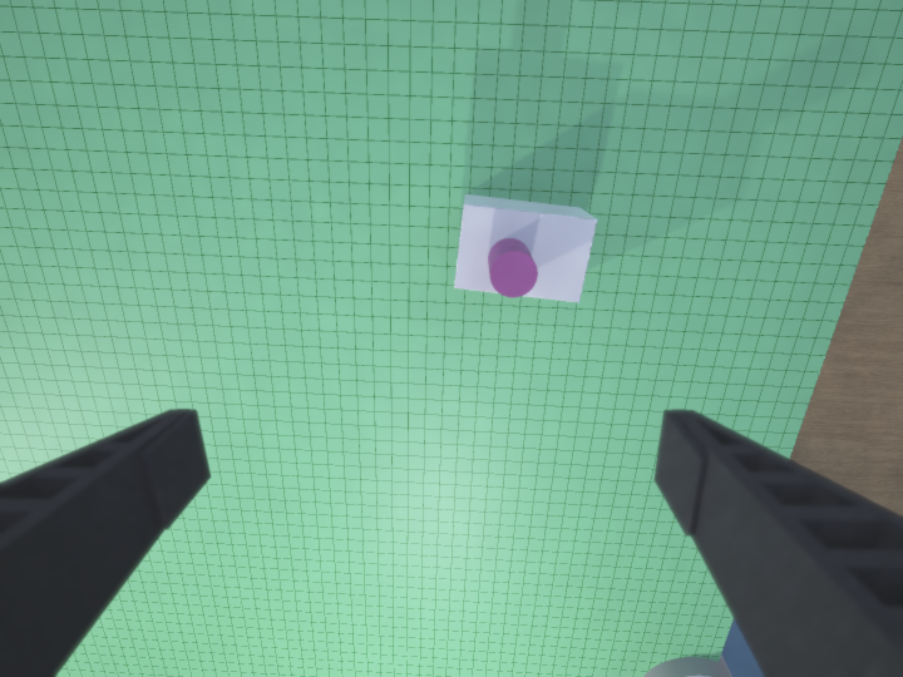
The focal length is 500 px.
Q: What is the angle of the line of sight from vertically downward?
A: 22°
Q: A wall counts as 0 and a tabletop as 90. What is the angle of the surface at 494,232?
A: 89°
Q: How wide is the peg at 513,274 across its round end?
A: 0.024 m
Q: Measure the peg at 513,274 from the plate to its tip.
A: 0.034 m
